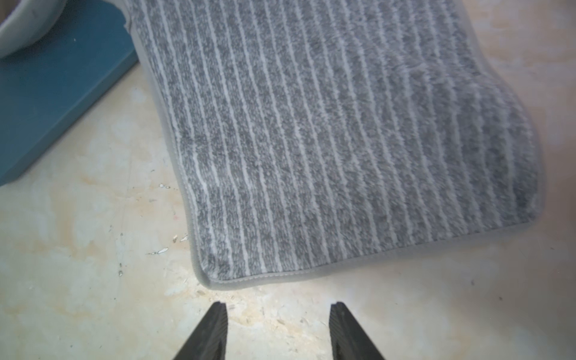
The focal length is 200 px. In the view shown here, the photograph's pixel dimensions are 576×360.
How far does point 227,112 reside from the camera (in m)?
0.157

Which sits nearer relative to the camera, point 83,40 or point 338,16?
point 338,16

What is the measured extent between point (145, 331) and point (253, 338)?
9.3cm

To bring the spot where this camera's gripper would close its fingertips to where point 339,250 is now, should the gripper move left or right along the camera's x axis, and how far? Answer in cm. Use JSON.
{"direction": "right", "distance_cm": 4.0}

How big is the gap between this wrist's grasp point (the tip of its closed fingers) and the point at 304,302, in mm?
68

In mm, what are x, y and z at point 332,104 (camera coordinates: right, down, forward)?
(36, -56, 150)

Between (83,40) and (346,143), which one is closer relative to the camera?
(346,143)

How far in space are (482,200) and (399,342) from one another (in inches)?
4.39

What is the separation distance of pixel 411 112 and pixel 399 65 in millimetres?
32

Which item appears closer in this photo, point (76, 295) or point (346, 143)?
point (346, 143)

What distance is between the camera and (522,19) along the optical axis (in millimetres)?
150

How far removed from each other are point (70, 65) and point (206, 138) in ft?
0.466

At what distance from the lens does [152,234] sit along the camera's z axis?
17.0 centimetres

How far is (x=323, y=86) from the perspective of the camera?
15.0 centimetres

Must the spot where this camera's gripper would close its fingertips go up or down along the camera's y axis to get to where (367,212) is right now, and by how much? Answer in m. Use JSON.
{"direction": "up", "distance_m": 0.032}

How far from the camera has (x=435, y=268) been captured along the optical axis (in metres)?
0.145

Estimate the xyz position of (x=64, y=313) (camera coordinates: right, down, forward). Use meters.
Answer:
(-0.193, 0.104, 0.176)

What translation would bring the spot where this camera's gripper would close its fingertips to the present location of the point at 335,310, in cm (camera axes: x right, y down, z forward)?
(2.1, -0.2, -1.1)

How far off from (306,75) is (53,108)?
222 mm

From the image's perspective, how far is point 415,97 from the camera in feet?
0.471

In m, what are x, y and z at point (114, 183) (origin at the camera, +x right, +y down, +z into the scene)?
(-0.150, -0.001, 0.177)

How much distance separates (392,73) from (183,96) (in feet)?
0.519

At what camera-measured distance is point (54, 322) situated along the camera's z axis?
176 mm

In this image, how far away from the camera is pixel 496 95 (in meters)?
0.141

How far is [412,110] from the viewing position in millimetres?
145
